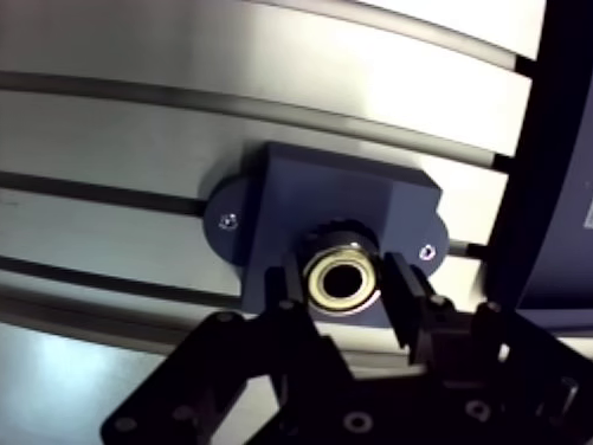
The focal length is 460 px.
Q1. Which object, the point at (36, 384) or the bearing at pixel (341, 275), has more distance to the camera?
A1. Farther: the point at (36, 384)

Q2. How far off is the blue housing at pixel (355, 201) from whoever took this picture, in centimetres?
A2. Estimated at 18.4 centimetres.

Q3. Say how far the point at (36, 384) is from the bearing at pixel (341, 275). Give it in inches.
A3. Around 7.8 inches, point to point.

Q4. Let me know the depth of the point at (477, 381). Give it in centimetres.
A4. It's 9.4 centimetres away.

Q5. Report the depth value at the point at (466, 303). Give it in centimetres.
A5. It's about 24.5 centimetres away.

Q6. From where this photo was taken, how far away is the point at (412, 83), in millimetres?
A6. 189 millimetres, roughly.

